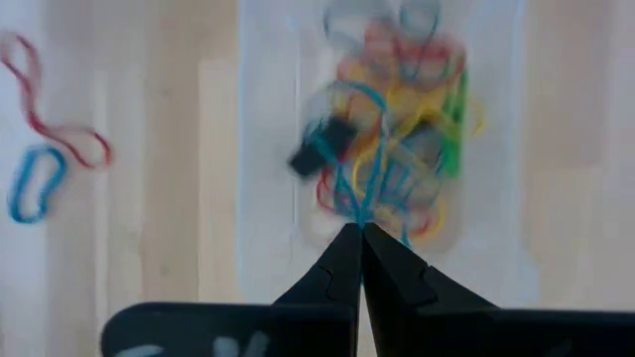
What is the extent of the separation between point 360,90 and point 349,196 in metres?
0.07

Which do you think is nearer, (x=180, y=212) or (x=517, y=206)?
(x=517, y=206)

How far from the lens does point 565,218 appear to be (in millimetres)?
209

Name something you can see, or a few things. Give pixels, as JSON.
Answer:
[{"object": "blue rubber band", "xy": [359, 202]}]

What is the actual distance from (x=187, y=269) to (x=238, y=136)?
11.3 centimetres

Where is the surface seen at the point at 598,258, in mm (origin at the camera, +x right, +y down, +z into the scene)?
(180, 49, 206)

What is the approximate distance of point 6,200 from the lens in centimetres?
27.9

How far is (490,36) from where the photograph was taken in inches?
8.38

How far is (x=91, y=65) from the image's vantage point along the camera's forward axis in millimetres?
262

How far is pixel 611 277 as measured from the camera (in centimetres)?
20.5

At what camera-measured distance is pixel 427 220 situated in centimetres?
22.0

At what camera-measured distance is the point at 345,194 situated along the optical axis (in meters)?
0.22

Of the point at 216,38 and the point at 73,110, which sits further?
the point at 73,110

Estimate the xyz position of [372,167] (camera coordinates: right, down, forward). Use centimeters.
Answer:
(3.4, -1.0, 21.2)

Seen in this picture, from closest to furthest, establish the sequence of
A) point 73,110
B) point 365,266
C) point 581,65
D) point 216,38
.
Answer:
point 365,266
point 581,65
point 216,38
point 73,110

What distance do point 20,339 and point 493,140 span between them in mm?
421

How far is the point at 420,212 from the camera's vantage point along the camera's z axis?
0.719ft

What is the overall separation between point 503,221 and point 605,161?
73 millimetres
